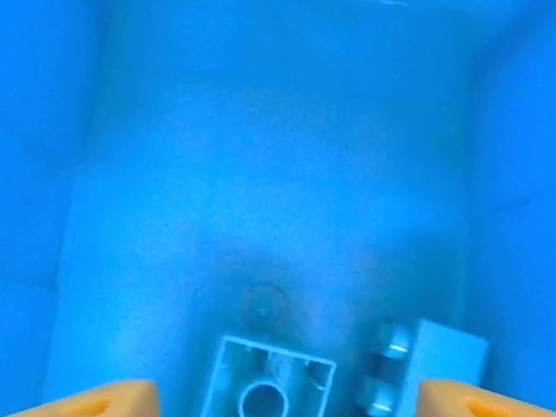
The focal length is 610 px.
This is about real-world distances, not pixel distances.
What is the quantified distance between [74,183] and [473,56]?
139 millimetres

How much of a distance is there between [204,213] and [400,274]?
6.5 centimetres

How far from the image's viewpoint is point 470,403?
0.081 m

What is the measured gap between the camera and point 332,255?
194mm

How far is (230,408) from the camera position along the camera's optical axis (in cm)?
17.1

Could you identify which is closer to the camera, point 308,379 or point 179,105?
point 308,379

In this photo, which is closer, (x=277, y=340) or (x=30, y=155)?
(x=30, y=155)

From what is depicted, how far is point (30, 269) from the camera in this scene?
0.524ft

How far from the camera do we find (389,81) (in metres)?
0.206

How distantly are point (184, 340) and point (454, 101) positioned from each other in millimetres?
119

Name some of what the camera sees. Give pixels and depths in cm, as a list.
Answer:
- bin floor (271,203): 19.6 cm

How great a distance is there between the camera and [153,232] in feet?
0.631

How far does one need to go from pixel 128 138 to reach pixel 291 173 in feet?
0.177

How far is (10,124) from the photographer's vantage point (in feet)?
0.447

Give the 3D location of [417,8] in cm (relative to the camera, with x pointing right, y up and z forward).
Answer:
(4.9, 7.0, 20.9)

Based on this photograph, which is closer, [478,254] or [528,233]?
[528,233]

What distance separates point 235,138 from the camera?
199 millimetres

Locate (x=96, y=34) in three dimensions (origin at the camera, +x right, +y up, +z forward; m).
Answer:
(-0.057, 0.054, 0.187)
